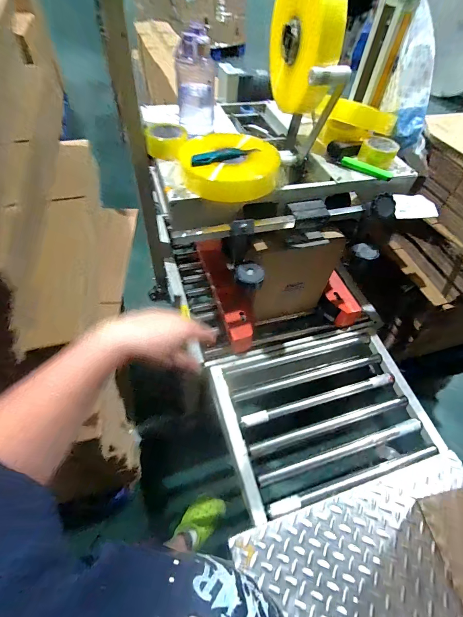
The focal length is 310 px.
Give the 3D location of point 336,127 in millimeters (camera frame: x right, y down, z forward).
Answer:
(309, -534, 906)

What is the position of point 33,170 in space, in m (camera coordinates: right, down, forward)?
(-0.355, -0.249, 0.554)

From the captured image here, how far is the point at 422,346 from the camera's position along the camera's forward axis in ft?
4.116

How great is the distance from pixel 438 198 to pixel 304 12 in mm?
626

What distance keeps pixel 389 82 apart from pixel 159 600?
1.227 m

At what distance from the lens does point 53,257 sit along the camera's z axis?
608 millimetres

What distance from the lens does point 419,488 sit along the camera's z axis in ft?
2.561

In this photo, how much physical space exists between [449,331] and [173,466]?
4.141 ft

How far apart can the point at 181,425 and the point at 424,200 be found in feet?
3.769

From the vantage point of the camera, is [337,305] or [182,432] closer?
[337,305]

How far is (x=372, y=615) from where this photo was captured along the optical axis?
0.642 meters

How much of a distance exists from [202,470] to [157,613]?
1.171 metres

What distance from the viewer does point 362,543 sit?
28.42 inches

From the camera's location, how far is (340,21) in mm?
564

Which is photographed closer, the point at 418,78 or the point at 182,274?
the point at 418,78

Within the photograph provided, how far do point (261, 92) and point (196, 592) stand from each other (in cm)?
131.5

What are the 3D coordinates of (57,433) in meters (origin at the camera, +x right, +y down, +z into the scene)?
(-0.178, 0.128, 0.315)

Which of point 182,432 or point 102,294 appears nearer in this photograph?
point 102,294

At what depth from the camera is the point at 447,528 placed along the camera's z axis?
67.2cm

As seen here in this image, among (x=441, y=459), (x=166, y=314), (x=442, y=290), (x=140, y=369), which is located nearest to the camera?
(x=166, y=314)

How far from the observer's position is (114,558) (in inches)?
8.24

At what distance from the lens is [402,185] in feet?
2.707

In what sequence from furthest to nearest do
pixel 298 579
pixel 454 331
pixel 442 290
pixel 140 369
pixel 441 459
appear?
pixel 454 331 → pixel 140 369 → pixel 442 290 → pixel 441 459 → pixel 298 579
